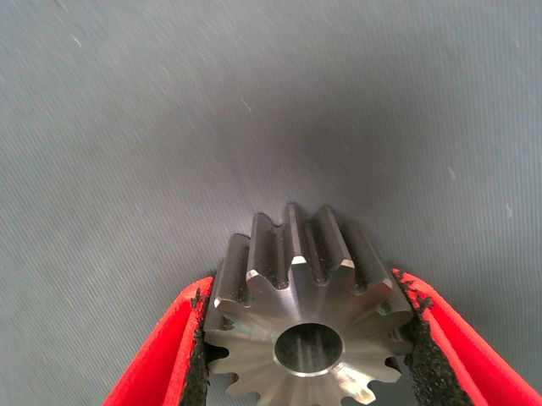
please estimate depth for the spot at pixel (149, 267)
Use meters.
0.10 m.

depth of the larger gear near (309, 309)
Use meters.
0.07 m.

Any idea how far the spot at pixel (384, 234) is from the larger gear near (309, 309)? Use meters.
0.04 m.

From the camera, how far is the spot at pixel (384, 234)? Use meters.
0.10 m.

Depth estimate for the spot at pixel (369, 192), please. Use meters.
0.09 m.

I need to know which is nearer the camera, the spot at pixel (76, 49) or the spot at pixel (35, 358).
The spot at pixel (76, 49).

